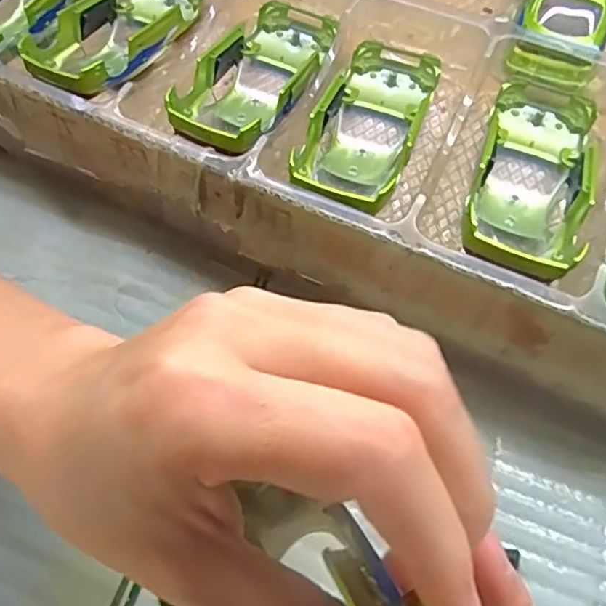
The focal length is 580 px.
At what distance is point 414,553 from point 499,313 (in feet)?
0.582

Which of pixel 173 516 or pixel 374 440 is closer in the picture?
pixel 374 440

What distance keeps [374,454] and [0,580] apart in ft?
0.896

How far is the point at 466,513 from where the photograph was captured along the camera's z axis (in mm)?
117

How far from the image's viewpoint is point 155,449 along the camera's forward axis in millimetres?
108

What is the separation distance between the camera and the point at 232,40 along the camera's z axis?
0.320 meters

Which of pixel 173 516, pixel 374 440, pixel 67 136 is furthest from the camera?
pixel 67 136

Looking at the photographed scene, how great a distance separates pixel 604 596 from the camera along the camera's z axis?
29.9cm

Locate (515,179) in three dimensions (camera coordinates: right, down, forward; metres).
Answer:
(0.116, -0.071, 0.324)

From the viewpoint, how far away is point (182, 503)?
11.9 cm

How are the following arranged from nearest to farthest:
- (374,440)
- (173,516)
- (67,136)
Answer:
1. (374,440)
2. (173,516)
3. (67,136)

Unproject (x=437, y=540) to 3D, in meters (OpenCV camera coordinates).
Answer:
(0.021, 0.038, 0.104)

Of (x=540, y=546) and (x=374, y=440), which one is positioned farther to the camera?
(x=540, y=546)

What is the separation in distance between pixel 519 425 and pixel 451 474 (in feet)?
0.751

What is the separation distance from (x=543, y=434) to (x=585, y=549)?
0.173 feet

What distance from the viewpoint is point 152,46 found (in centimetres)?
32.5

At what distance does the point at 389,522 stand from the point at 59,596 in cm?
25.0

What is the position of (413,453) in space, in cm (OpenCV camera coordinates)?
(1.8, 2.4, 10.2)

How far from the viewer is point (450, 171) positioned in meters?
0.327

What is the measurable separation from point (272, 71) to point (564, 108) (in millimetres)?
173

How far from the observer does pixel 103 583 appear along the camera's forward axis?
29.2 cm

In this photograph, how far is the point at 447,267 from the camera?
255 millimetres
